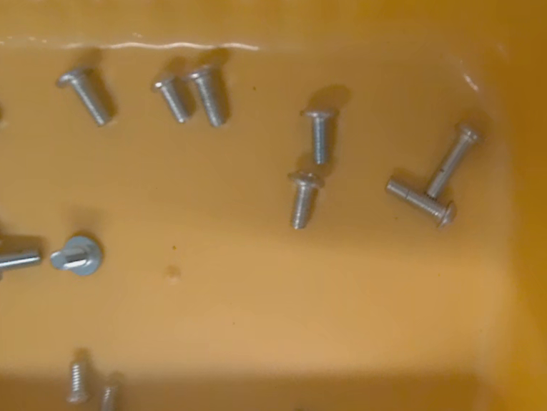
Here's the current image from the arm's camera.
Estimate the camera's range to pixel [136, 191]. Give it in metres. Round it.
0.17 m
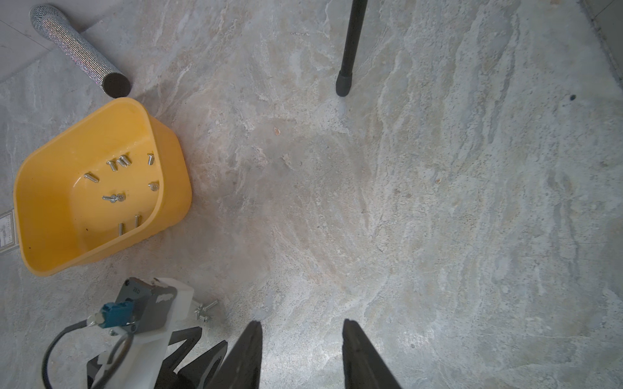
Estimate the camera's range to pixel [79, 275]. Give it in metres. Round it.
0.36 m
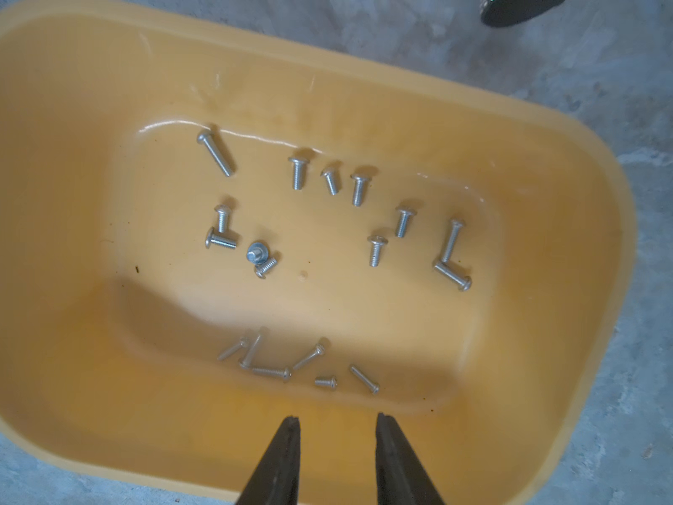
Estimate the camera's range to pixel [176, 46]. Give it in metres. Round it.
0.11 m
